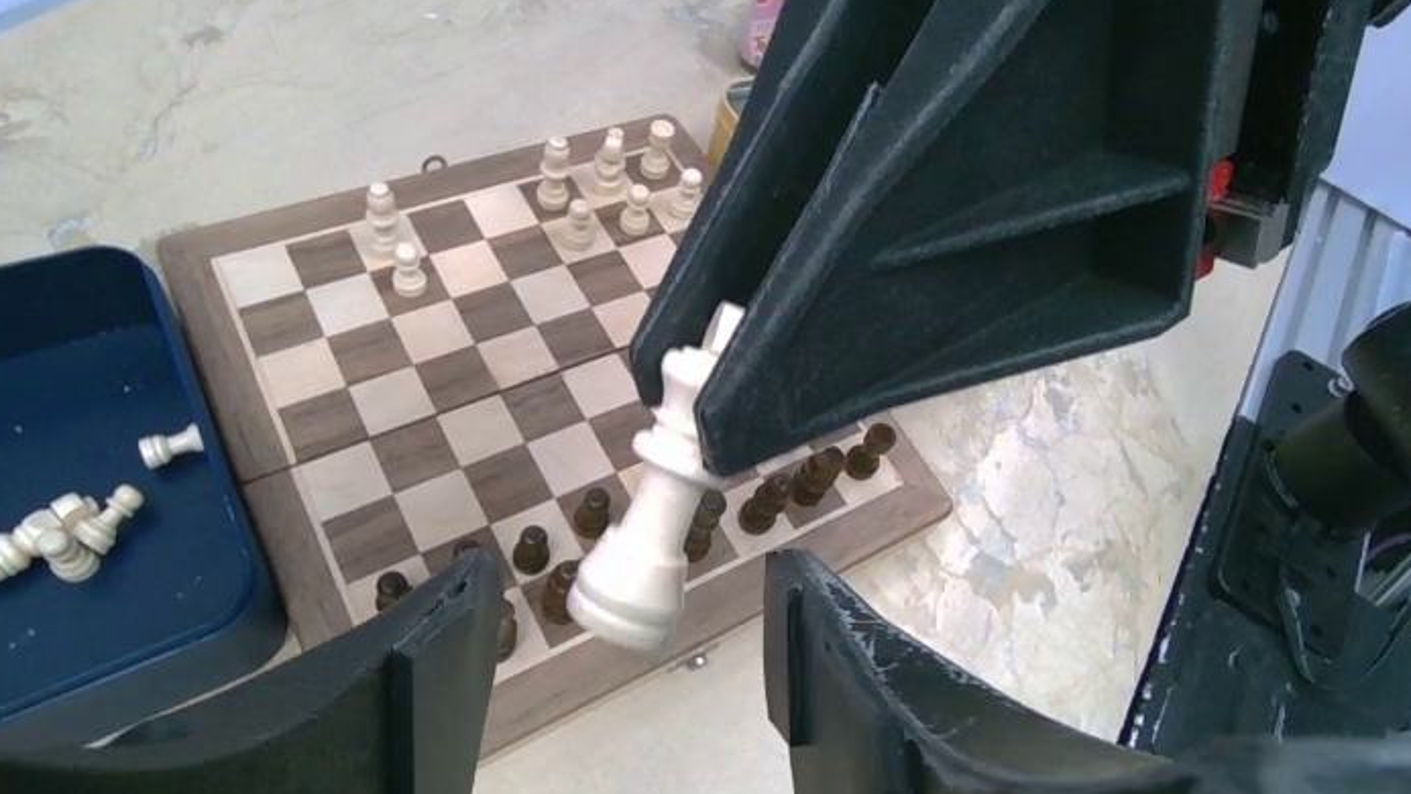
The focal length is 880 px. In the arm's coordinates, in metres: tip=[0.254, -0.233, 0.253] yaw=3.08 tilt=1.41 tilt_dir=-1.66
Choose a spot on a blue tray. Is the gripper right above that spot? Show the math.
Blue tray: pixel (1, 373)
Going straight down, the gripper lands at: (643, 569)
Offset right in the image ≈ -0.266 m
Offset up in the image ≈ 0.172 m
Image right, in the arm's axes = (cos(yaw), sin(yaw)) = (cos(3.08), sin(3.08)) = (-0.998, 0.062)
Image up, in the arm's axes = (-sin(yaw), cos(yaw)) = (-0.062, -0.998)
Move = offset right × image right + offset up × image up = -0.266 × (-0.998, 0.062) + 0.172 × (-0.062, -0.998) = (0.255, -0.188) m
New position = tip + move = (0.254, -0.233) + (0.255, -0.188) = (0.509, -0.421) m
Distance to move = √(0.255² + (-0.188)²) = 0.317 m
Lined up (within 0.02 m)? 0.317 ≥ 0.02, so no
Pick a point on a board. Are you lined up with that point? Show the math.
Board: pixel (426, 414)
Going straight down, the gripper lands at: (643, 569)
Offset right in the image ≈ -0.076 m
Offset up in the image ≈ 0.159 m
Image right, in the arm's axes = (cos(yaw), sin(yaw)) = (cos(3.08), sin(3.08)) = (-0.998, 0.062)
Image up, in the arm's axes = (-sin(yaw), cos(yaw)) = (-0.062, -0.998)
Move = offset right × image right + offset up × image up = -0.076 × (-0.998, 0.062) + 0.159 × (-0.062, -0.998) = (0.066, -0.163) m
New position = tip + move = (0.254, -0.233) + (0.066, -0.163) = (0.320, -0.396) m
Distance to move = √(0.066² + (-0.163)²) = 0.176 m
Lined up (within 0.02 m)? 0.176 ≥ 0.02, so no
